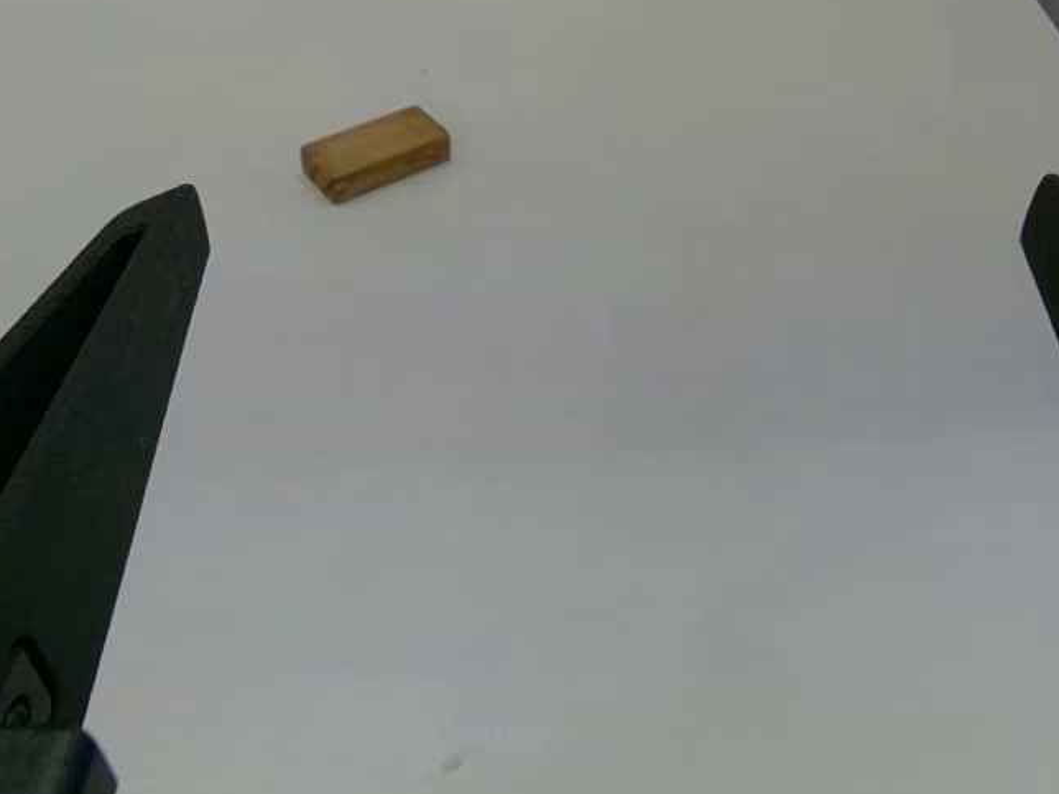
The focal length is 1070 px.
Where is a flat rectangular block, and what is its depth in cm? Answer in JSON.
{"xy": [374, 153], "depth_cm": 48.9}
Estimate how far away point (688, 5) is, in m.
0.621
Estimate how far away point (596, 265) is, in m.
0.460
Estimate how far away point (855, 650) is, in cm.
33.5
